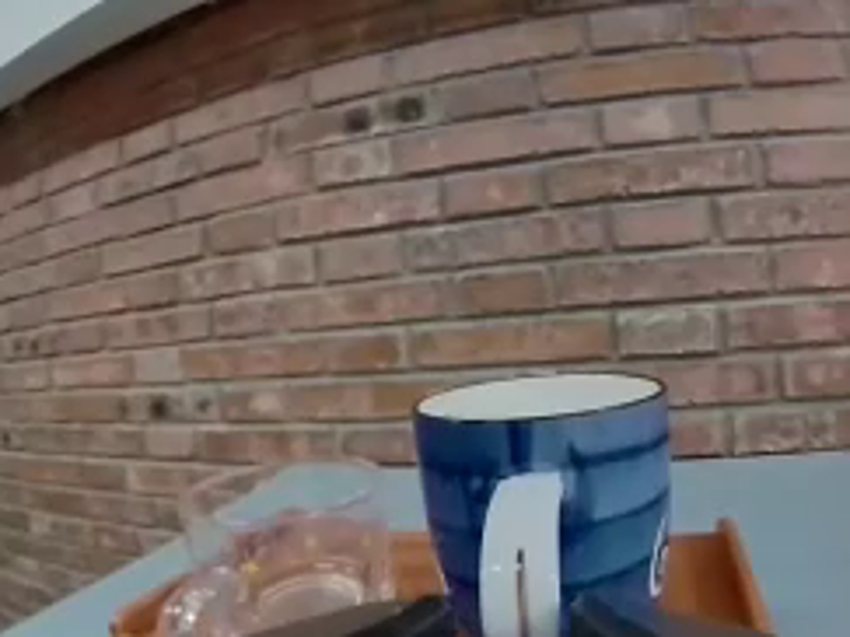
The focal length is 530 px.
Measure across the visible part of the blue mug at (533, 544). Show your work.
Physical size ~ 6.6 cm
Opposite edges: (435, 544), (666, 544)
Size in the image = 666 - 435 = 231 px
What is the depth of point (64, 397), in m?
0.789
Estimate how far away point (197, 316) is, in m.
0.698
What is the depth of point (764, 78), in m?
0.511
